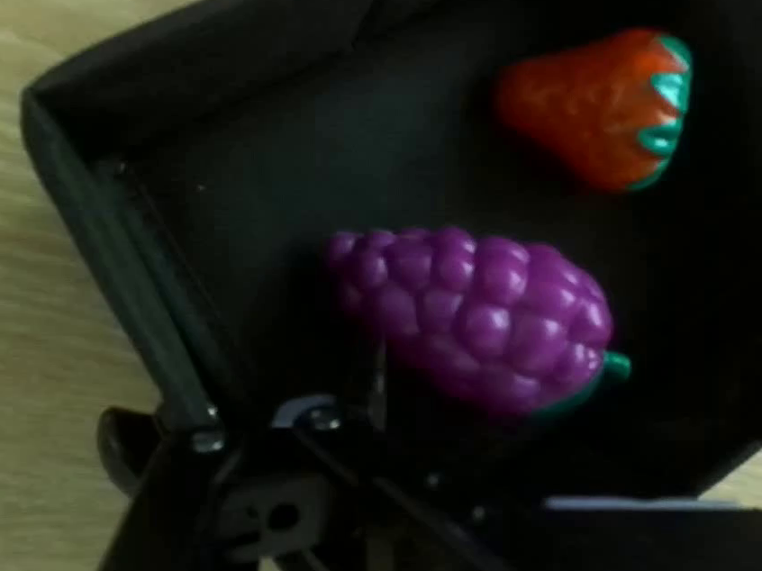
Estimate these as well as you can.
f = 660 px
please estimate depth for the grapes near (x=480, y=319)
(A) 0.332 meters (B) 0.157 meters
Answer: (B)
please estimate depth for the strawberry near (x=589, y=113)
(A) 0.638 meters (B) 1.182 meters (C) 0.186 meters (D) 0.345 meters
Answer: (C)
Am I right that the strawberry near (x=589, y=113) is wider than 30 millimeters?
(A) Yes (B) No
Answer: (A)
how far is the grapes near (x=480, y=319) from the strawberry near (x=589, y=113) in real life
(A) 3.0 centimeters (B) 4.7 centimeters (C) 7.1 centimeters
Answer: (C)
